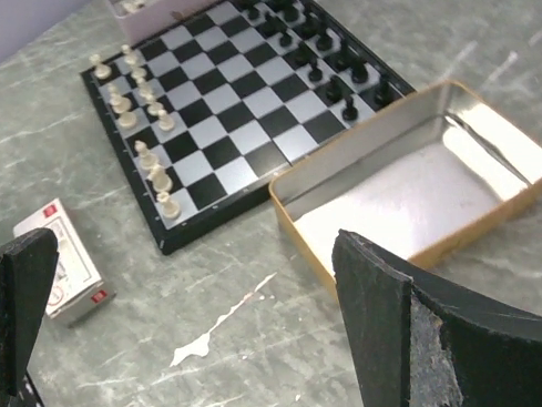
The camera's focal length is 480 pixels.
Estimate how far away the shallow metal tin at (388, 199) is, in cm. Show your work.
True span ≈ 19.7 cm
Edge pixels: (303, 252), (511, 123)
Span in pixels = sqrt((511 - 303)^2 + (252 - 123)^2) = 245 px
Depth = focal length * true span / span in pixels = 480 * 19.7 / 245 = 38.6 cm
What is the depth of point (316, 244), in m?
0.410
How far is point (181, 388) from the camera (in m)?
0.375
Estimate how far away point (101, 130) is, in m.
0.552
